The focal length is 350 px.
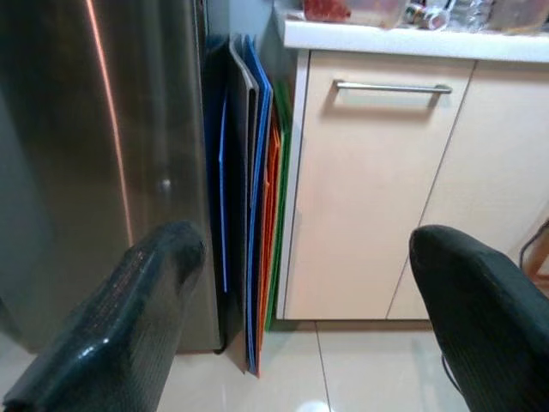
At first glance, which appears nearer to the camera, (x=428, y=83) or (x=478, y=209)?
(x=428, y=83)

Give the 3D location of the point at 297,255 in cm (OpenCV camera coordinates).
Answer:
(4.1, 10.9, 77.2)

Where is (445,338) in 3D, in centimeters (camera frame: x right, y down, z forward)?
(4.1, 3.2, 8.5)

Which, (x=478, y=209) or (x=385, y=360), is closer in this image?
(x=478, y=209)

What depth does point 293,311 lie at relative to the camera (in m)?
0.873

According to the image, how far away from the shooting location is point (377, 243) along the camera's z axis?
2.513ft

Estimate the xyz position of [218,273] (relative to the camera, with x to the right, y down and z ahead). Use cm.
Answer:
(-12.7, 14.1, 72.6)

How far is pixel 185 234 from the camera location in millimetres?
90

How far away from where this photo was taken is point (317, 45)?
52.6 centimetres

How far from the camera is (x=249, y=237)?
588mm

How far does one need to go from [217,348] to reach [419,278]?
85.3cm

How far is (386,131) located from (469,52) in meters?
0.173

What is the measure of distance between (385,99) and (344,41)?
125mm

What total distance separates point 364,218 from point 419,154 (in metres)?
0.167

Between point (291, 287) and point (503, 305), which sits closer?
point (503, 305)

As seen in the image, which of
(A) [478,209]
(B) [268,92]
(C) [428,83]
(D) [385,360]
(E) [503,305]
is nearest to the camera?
(E) [503,305]

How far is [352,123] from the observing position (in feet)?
1.994

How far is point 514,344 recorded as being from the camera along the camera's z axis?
0.062 m

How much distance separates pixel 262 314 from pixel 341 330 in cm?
30.7

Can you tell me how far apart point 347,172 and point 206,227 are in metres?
0.287

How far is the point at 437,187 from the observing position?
2.285 ft

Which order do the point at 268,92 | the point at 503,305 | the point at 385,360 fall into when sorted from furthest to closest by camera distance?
the point at 385,360 > the point at 268,92 > the point at 503,305

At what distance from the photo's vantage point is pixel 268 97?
46.0cm
